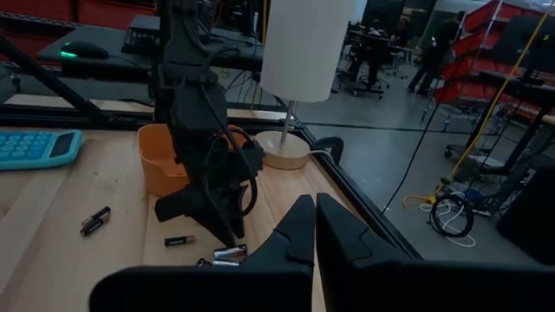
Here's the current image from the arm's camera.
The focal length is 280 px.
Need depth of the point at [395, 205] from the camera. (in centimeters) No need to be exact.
213
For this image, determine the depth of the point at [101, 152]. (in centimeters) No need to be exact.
57
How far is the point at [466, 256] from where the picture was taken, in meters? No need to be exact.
1.78
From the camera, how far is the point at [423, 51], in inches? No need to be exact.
185
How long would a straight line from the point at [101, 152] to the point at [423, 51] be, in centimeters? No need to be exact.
529
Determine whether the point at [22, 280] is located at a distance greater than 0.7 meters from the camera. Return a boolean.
False
